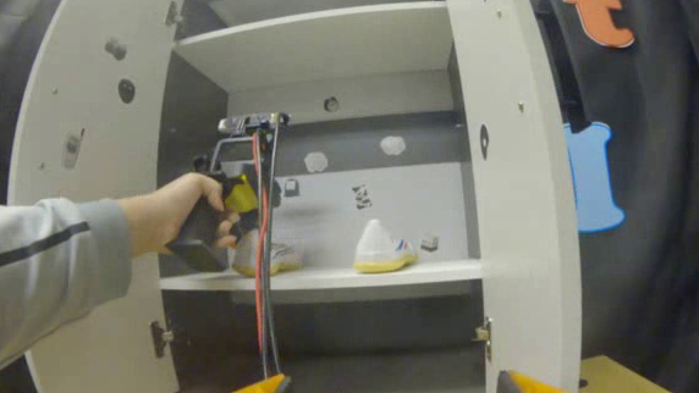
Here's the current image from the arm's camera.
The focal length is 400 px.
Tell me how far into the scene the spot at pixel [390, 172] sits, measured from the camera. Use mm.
810
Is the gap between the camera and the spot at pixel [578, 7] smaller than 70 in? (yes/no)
Yes.
